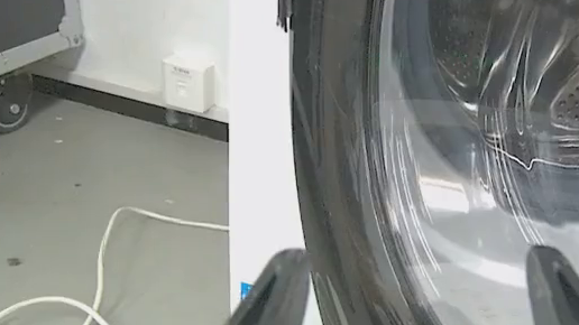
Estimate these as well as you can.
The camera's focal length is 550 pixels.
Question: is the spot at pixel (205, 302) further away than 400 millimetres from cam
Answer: Yes.

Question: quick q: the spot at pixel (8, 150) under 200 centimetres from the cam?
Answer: Yes.

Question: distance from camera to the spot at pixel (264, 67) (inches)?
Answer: It's about 19.7 inches away.

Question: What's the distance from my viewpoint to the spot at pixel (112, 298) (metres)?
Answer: Roughly 0.813 metres from the viewpoint.

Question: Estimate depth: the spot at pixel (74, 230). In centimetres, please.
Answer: Maybe 95.7 centimetres.

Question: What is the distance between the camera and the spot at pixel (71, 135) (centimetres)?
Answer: 124.4 centimetres.

